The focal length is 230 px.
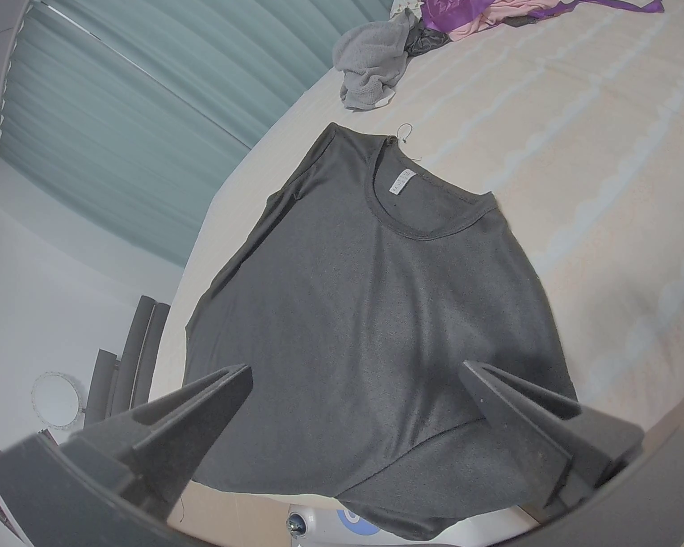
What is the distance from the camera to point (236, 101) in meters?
1.202

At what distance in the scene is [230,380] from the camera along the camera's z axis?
0.264ft

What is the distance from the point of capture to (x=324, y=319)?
0.736 ft

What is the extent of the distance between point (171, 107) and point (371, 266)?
1855 millimetres

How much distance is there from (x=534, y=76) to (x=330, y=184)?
302 mm

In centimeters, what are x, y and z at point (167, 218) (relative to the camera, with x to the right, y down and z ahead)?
(-164.5, -48.5, 183.4)

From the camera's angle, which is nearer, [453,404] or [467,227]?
[453,404]

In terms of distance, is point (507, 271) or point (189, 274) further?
point (189, 274)

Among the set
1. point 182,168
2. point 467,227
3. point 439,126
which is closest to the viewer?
point 467,227

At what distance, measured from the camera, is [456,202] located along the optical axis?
0.175 m

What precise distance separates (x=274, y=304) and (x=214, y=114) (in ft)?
5.386

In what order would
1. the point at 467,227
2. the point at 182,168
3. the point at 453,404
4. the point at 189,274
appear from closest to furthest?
the point at 453,404
the point at 467,227
the point at 189,274
the point at 182,168

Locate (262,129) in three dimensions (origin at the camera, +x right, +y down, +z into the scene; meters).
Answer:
(-0.562, -0.991, 1.388)

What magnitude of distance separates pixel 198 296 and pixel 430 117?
69.1 cm

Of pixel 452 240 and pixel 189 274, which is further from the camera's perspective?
pixel 189 274

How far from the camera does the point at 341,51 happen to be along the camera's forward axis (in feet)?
1.159

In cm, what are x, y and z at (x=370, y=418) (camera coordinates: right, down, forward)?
(1.9, 10.4, 15.1)

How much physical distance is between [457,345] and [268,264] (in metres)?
0.298

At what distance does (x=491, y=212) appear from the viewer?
151 millimetres

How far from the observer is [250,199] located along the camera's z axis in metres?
0.629

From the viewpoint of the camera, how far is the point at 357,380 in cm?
17.2

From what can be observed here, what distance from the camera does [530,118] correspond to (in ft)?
0.485

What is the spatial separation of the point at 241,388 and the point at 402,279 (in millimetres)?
138
